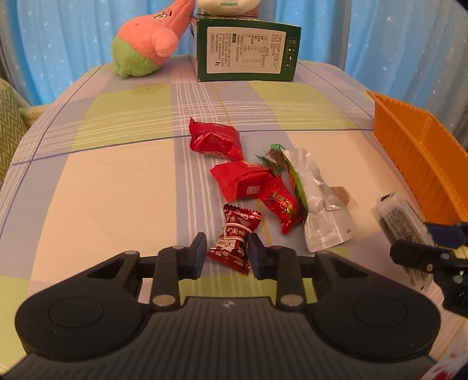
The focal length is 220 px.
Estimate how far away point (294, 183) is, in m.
0.198
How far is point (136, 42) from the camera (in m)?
0.336
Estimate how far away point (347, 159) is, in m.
0.257
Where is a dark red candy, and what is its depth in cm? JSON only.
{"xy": [234, 239], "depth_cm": 15.0}
